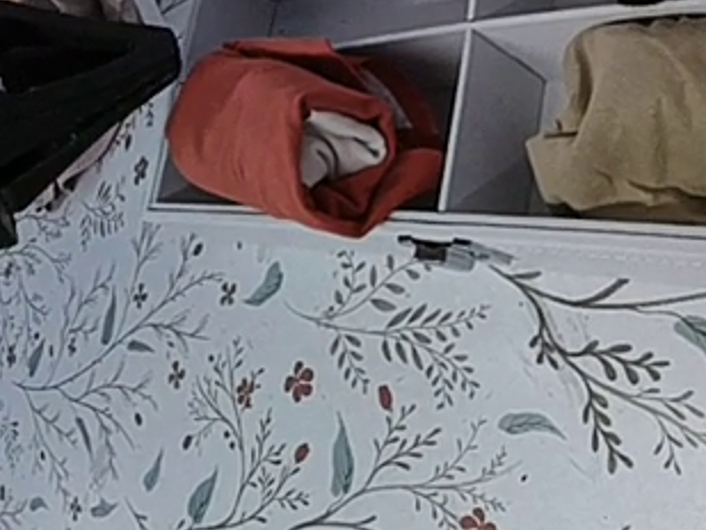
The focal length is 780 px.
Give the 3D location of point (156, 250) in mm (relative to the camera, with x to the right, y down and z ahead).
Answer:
(-108, -8, 420)

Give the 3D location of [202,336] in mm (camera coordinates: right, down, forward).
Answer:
(-73, 35, 373)

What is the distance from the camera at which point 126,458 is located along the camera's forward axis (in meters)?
0.403

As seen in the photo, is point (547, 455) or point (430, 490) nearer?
point (547, 455)

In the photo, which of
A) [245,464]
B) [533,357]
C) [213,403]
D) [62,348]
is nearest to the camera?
[533,357]

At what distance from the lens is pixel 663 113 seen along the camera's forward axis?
16.8 centimetres

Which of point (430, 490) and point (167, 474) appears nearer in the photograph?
point (430, 490)

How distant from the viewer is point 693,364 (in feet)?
0.671

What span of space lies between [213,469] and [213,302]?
8.0 centimetres

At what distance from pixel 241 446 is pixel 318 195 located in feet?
0.489

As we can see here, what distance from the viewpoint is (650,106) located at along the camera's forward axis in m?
0.169

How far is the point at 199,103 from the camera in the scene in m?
0.256

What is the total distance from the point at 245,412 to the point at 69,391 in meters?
0.186

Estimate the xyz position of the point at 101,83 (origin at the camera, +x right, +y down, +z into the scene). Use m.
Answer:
(-0.079, -0.058, 0.233)

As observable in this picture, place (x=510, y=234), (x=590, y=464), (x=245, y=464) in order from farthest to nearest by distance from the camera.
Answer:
(x=245, y=464), (x=590, y=464), (x=510, y=234)

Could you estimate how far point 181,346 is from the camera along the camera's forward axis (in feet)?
1.258

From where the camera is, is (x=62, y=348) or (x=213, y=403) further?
(x=62, y=348)

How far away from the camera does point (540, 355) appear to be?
0.241 meters

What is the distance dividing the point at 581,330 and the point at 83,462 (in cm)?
32.5

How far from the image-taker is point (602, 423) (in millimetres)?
221

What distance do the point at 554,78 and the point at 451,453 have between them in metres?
0.129

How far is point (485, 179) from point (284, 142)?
61 millimetres

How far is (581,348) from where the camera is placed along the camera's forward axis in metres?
0.231
